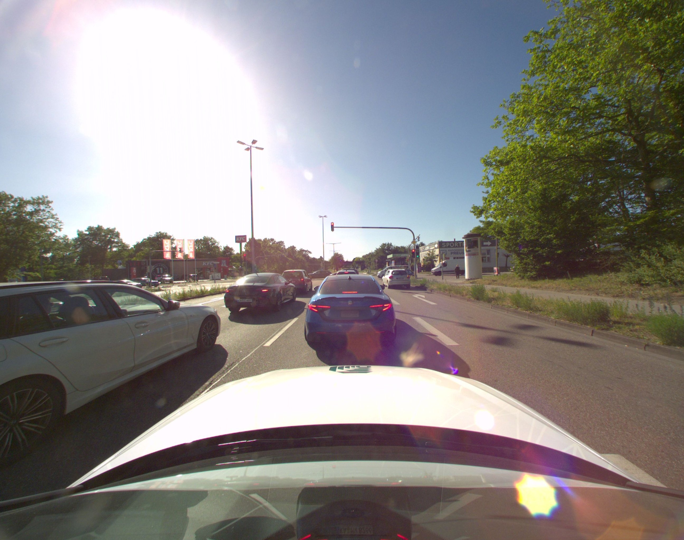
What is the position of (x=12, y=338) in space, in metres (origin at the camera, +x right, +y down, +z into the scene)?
(-2.82, 0.58, 2.16)

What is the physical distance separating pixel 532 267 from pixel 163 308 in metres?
17.6

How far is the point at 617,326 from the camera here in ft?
18.3

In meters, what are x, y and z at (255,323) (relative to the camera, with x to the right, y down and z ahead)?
(-2.65, 1.57, 7.44)

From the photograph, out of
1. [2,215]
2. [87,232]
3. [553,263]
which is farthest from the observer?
[87,232]

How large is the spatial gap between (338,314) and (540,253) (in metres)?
14.6

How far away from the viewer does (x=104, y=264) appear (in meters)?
76.3

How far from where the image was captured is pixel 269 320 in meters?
7.84

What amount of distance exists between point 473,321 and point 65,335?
8.10 meters

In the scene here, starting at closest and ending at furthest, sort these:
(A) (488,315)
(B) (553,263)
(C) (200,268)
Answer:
(A) (488,315), (B) (553,263), (C) (200,268)

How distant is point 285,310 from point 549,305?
871cm

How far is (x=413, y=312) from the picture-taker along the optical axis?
29.2 feet

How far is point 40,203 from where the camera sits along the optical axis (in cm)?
2187

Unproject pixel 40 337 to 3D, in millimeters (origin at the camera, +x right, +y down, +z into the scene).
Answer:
(-2796, 623, 2337)

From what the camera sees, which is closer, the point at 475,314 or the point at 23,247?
the point at 475,314

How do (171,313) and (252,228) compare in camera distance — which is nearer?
(171,313)

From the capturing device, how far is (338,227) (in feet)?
81.5

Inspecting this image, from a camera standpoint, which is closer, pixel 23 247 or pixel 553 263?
pixel 553 263

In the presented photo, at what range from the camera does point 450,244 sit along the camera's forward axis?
54.7m

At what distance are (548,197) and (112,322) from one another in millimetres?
18826

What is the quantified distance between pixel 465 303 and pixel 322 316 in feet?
28.3

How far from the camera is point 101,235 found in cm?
7526

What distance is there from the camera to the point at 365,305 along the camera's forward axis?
15.3ft
